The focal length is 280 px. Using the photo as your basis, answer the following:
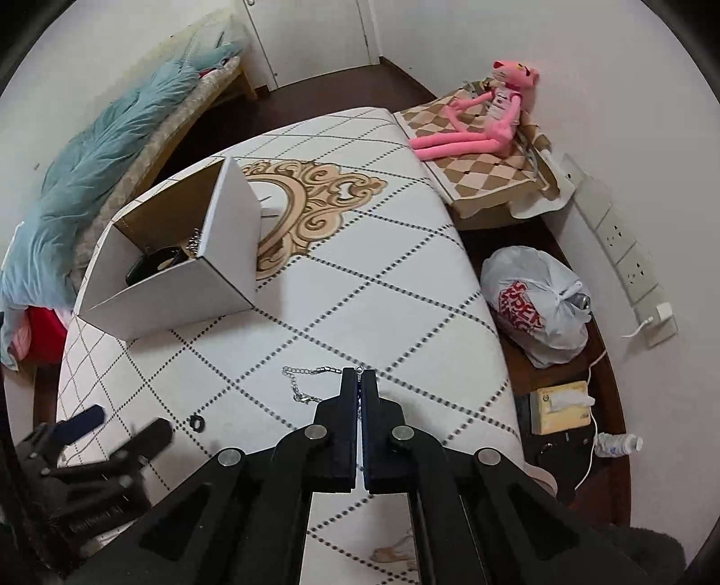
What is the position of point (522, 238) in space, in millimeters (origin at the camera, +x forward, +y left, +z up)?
(631, -439, 180)

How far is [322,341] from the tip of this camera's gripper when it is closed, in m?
0.06

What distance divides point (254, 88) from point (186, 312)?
239.5 centimetres

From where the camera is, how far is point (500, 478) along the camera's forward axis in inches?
2.20

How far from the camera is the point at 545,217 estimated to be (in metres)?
0.59

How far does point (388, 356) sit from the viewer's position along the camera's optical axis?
170 mm

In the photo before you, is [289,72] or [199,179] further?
[289,72]

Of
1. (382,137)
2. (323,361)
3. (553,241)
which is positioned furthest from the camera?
(553,241)

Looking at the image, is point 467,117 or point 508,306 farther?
point 467,117

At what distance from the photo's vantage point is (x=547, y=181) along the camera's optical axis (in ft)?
1.59

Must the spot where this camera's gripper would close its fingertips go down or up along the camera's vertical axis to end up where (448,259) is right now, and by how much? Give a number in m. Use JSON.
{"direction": "up", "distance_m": 0.070}

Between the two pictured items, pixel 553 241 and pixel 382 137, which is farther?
pixel 553 241

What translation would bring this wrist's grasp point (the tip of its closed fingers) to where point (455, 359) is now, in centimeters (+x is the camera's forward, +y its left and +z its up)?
(3.2, -5.9, 0.3)

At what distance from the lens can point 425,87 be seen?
1097 millimetres

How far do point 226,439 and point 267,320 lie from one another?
0.307 feet

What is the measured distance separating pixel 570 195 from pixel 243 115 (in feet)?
6.63

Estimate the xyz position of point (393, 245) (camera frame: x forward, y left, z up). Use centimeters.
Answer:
(20.8, -2.7, 4.6)

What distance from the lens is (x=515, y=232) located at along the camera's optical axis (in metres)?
0.64

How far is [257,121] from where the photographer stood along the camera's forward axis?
1.39 meters

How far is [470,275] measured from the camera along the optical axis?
0.18m

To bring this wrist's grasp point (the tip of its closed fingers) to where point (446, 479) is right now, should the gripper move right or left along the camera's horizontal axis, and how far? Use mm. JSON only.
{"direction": "right", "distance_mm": 21}

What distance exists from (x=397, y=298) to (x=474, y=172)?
0.52 meters

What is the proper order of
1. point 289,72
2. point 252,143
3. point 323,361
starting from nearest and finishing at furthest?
point 323,361, point 252,143, point 289,72

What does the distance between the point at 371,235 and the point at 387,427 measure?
16.3 cm

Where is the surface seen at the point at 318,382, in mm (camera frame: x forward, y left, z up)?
(171, 25, -49)

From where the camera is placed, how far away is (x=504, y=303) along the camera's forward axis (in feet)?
1.57

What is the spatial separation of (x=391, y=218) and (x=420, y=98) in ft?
4.87
